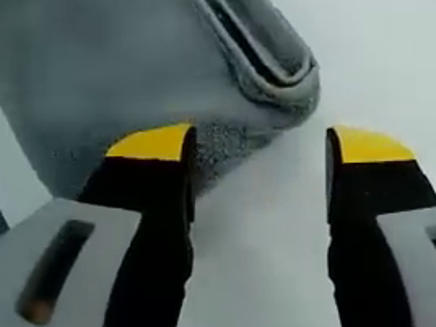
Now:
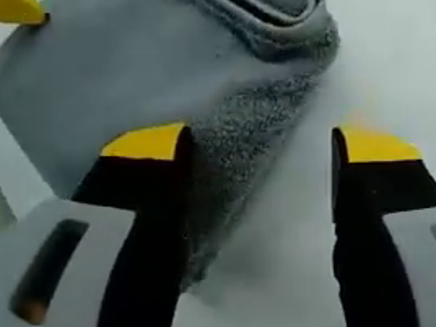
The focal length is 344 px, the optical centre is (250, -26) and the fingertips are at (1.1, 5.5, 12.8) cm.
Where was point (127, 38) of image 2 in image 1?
[124, 25]
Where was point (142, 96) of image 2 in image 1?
[129, 92]
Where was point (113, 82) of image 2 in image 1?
[109, 66]
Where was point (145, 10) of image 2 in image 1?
[147, 1]
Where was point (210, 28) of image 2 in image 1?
[205, 46]
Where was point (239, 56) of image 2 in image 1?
[226, 86]
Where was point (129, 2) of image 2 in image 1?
out of view
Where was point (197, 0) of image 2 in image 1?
[198, 14]
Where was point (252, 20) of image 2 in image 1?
[247, 65]
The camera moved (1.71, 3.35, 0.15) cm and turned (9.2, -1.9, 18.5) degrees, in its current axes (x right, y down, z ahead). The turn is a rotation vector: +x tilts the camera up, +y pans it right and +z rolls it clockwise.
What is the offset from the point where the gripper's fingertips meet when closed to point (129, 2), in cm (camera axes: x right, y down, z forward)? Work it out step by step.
Match in image 1: out of view, so can't triangulate
Depth by eye ≈ 17.3 cm
Right of the camera ≈ -6.4 cm
Down from the camera ≈ 1.5 cm
Offset = (right, down, depth) − fingertips = (-6.4, 1.5, 17.3) − (1.1, 5.5, 12.8) = (-7.5, -4.0, 4.5) cm
Between the fingers? no
